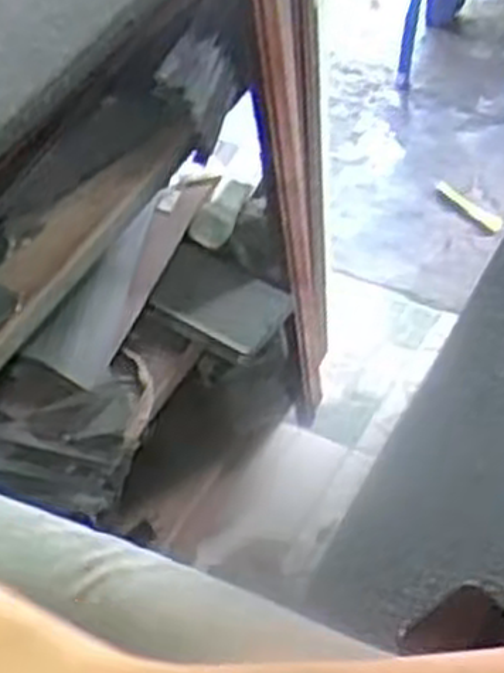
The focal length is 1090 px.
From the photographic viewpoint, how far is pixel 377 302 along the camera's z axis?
2.505m

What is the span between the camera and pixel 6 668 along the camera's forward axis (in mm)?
361

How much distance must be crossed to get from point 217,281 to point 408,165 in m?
1.378

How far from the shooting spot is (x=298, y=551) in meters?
2.085

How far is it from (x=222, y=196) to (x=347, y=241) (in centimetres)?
99.7

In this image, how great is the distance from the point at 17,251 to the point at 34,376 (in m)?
0.187

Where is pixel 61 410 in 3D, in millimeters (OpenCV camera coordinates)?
(-231, 91, 1343)

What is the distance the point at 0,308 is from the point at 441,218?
1727 millimetres

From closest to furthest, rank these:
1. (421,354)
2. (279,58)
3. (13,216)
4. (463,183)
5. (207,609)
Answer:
(207,609)
(13,216)
(279,58)
(421,354)
(463,183)

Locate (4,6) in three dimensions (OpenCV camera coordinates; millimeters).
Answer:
(-250, -332, 1175)

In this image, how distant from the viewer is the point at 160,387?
1653mm

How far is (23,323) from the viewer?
4.045ft

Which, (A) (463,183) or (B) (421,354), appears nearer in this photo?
(B) (421,354)

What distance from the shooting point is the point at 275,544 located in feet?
6.729

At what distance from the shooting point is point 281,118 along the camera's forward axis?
178.1 centimetres

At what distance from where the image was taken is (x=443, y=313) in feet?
8.045

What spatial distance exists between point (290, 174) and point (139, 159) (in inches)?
21.89

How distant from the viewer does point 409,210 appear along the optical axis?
9.092 feet

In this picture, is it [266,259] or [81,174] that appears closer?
[81,174]

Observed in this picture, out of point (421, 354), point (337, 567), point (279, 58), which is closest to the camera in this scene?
point (337, 567)

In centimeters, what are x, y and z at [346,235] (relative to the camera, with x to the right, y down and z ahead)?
(23.4, -24.4, 274.2)

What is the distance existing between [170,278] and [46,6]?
534 mm

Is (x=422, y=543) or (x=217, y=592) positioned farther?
(x=422, y=543)
